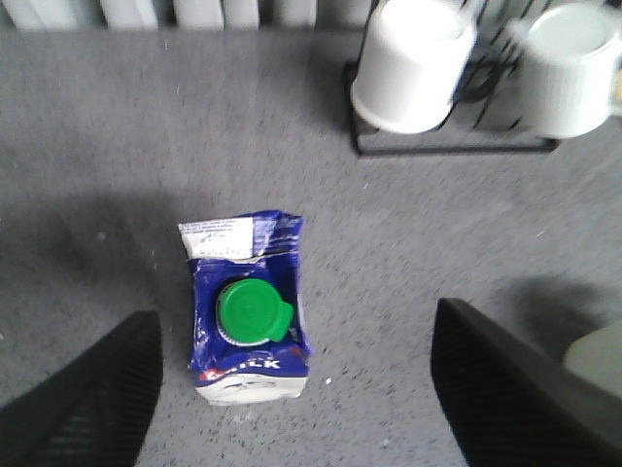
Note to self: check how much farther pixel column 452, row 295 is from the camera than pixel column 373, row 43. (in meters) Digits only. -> 0.070
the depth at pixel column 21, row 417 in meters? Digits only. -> 0.068
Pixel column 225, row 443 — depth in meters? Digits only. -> 0.385
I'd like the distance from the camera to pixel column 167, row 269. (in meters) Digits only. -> 0.451
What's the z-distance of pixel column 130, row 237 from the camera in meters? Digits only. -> 0.462
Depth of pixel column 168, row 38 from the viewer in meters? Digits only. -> 0.591
